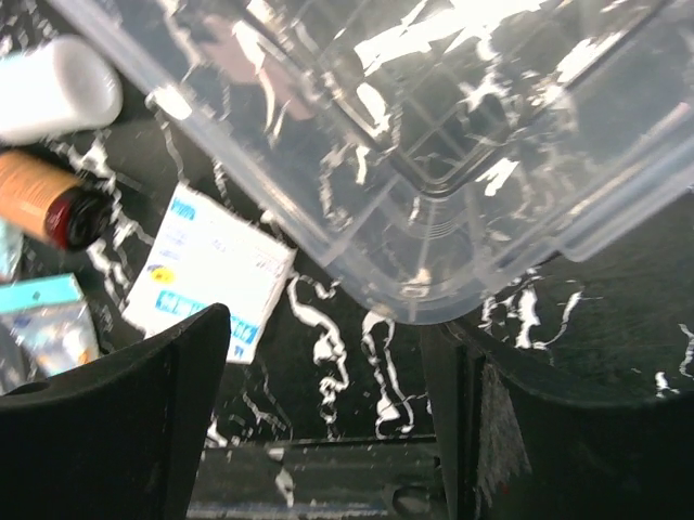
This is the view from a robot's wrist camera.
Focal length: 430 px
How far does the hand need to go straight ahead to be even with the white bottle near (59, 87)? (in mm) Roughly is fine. About 126 mm along the axis.
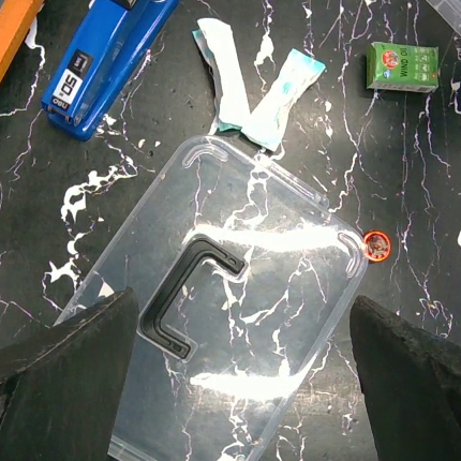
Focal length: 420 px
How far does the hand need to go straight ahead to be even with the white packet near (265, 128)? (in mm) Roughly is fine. About 202 mm along the axis.
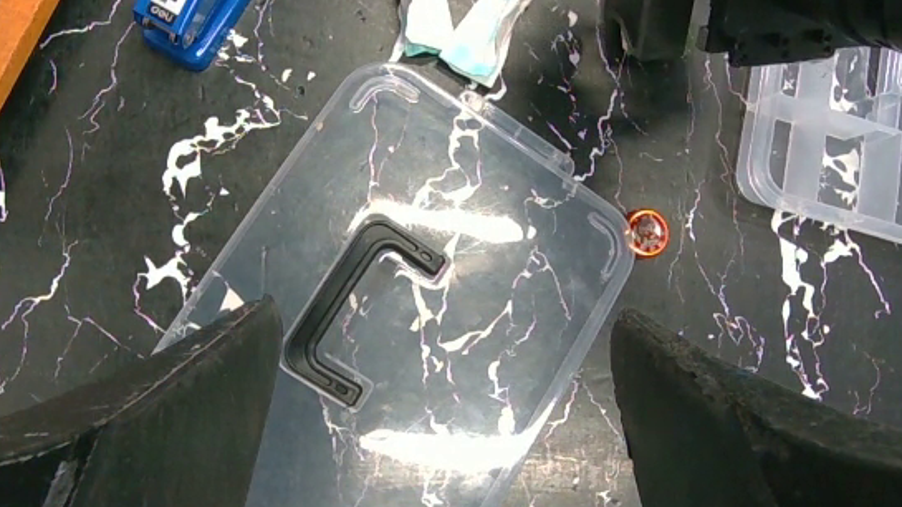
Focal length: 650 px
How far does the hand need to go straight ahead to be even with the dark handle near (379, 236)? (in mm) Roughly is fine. About 110 mm along the axis.
